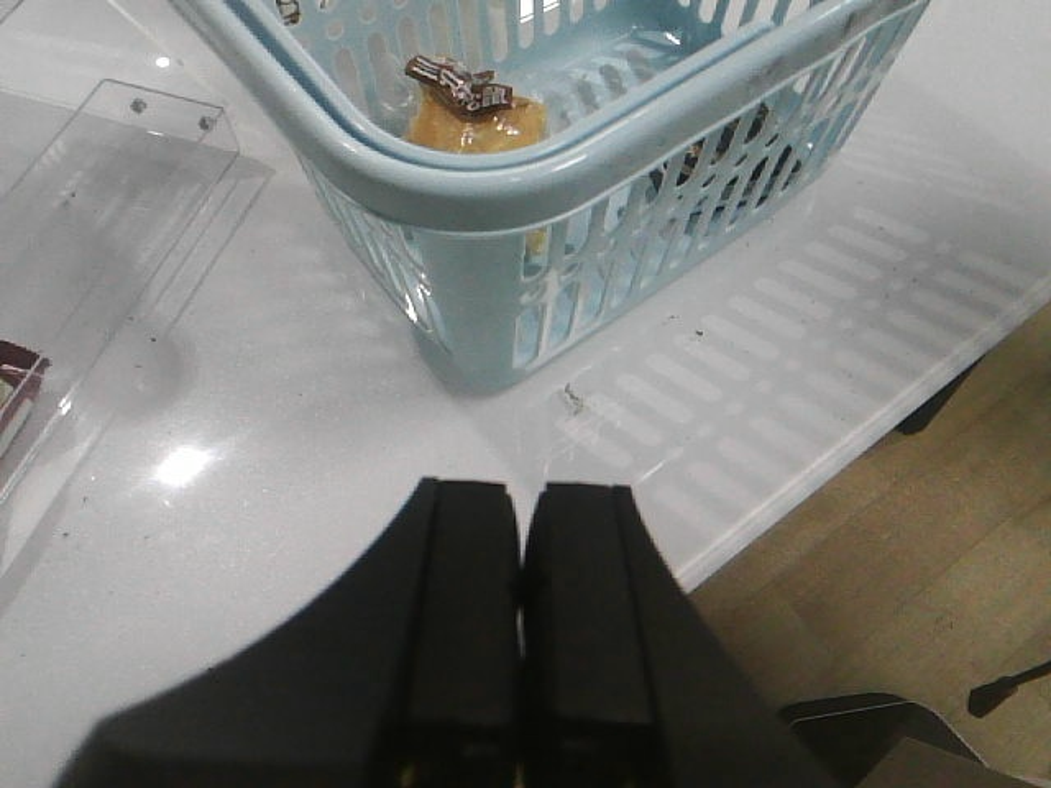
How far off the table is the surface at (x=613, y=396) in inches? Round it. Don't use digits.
Zero inches

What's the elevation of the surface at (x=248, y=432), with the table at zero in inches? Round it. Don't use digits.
Zero inches

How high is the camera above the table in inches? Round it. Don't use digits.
Fourteen inches

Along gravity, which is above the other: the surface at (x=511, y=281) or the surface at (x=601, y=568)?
The surface at (x=601, y=568)

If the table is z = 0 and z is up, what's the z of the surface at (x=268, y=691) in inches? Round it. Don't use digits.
Eleven inches

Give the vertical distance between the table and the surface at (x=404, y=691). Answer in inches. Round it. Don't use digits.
Eleven inches

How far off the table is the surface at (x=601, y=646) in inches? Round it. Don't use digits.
Eleven inches

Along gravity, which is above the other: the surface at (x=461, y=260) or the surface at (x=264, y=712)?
The surface at (x=264, y=712)

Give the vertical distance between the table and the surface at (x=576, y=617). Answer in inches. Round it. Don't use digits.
Ten inches

